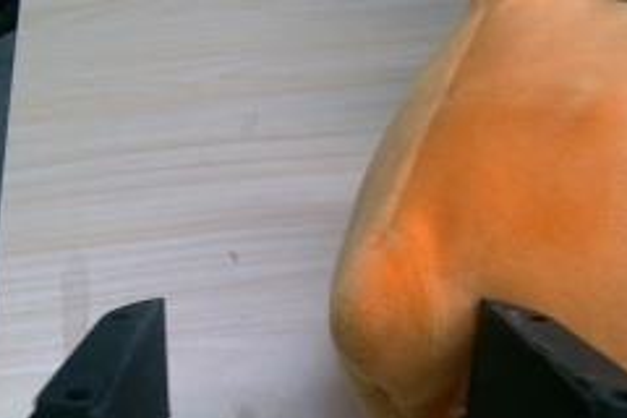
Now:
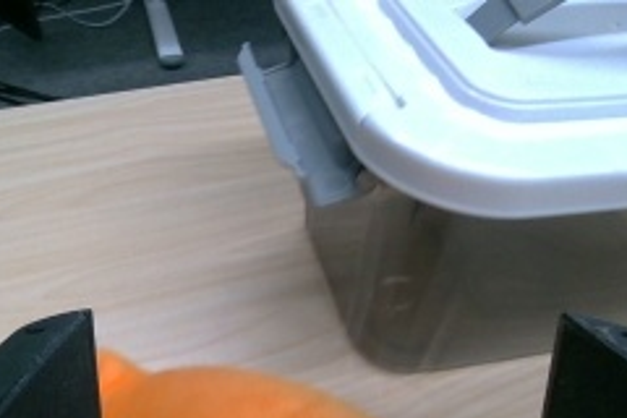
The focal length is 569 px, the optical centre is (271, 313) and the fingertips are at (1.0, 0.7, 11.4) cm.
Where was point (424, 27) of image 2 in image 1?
out of view
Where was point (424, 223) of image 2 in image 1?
out of view
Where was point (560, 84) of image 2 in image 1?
out of view
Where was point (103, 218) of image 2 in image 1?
[272, 20]
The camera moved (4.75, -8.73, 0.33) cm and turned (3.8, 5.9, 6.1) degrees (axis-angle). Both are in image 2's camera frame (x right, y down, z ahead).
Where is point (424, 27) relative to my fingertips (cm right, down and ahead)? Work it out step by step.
In image 1: out of view, so can't triangulate
Estimated depth ≈ 20.3 cm
Right of the camera = (x − centre x) × depth / focal length = (424 − 271) × 20.3 / 569 = 5.5 cm
Down from the camera = (y − centre y) × depth / focal length = (27 − 313) × 20.3 / 569 = -10.2 cm
Offset = (right, down, depth) − fingertips = (5.5, -10.2, 20.3) − (1.0, 0.7, 11.4) = (4.5, -10.9, 8.9) cm
Would closing now pinch that exact spot? no
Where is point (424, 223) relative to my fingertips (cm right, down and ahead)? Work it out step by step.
In image 1: out of view, so can't triangulate
Estimated depth ≈ 18.9 cm
Right of the camera = (x − centre x) × depth / focal length = (424 − 271) × 18.9 / 569 = 5.1 cm
Down from the camera = (y − centre y) × depth / focal length = (223 − 313) × 18.9 / 569 = -3.0 cm
Offset = (right, down, depth) − fingertips = (5.1, -3.0, 18.9) − (1.0, 0.7, 11.4) = (4.1, -3.7, 7.5) cm
Would closing now pinch that exact spot? no
